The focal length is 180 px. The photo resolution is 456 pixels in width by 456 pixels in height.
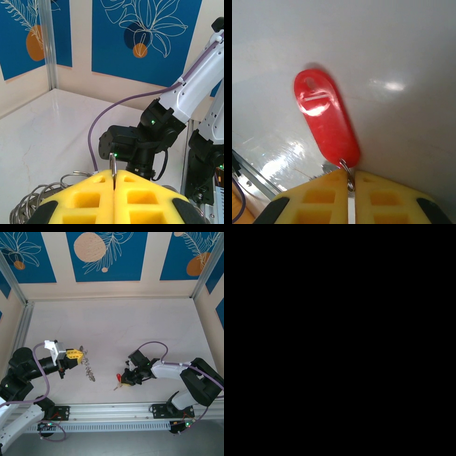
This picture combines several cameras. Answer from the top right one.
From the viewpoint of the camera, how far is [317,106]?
0.243 ft

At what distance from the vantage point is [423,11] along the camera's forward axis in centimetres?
4.0

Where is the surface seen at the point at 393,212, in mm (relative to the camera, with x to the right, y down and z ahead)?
(16, 32, 58)

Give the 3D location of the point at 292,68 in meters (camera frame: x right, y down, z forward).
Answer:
(-0.023, -0.019, 0.083)

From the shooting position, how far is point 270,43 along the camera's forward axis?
8.5 cm

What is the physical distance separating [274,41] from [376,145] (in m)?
0.063

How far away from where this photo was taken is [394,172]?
7.2cm

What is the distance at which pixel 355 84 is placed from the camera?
0.206ft

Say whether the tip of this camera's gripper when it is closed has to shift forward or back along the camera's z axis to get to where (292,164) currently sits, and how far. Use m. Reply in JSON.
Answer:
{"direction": "forward", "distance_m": 0.049}

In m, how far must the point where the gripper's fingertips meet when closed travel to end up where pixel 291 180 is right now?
0.091

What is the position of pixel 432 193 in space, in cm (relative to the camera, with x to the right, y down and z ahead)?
(3.2, 2.9, 6.4)

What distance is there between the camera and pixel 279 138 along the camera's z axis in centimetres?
13.5

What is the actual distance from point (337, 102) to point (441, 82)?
37 mm

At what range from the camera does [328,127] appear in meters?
0.077

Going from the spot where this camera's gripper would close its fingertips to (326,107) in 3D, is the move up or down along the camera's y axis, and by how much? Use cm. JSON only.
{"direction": "up", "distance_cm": 3.6}

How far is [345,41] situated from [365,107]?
0.023 m

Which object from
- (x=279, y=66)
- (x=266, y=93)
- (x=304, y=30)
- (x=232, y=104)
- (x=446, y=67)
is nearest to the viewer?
(x=446, y=67)

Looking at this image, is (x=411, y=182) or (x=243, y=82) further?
(x=243, y=82)

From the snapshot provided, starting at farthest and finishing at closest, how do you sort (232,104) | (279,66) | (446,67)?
(232,104) > (279,66) > (446,67)

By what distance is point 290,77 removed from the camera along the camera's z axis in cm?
8.7

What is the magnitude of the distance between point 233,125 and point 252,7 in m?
0.166

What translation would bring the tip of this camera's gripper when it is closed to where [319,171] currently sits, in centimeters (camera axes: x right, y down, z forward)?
(-2.0, 0.4, 2.4)

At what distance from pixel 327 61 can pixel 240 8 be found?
5.6 cm

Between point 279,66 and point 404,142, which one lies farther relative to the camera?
point 279,66

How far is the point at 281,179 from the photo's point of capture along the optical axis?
0.187 metres

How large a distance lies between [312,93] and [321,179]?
0.122 feet

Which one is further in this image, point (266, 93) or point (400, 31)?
point (266, 93)
